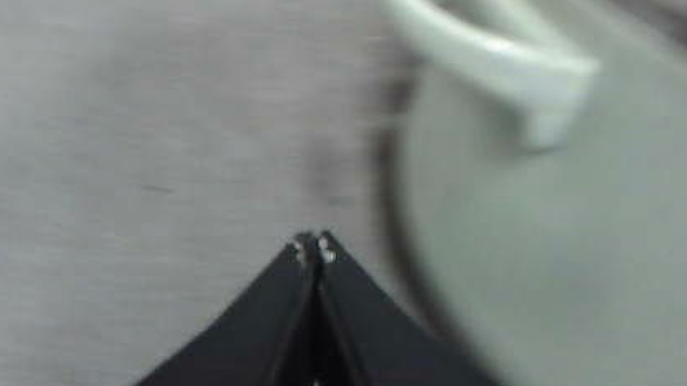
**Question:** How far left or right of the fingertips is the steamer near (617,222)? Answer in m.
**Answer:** 0.072 meters right

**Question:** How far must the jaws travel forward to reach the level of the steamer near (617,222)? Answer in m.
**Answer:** 0.043 meters

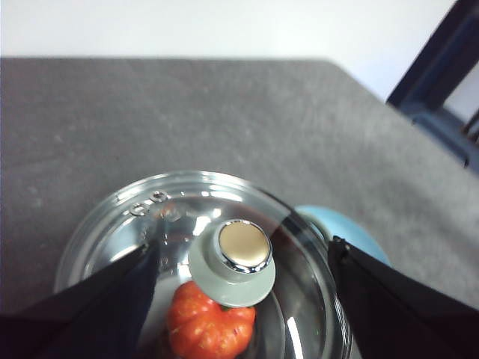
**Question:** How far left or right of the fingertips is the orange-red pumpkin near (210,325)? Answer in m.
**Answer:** 0.030 meters left

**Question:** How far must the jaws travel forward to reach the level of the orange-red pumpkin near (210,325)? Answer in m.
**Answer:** 0.118 meters

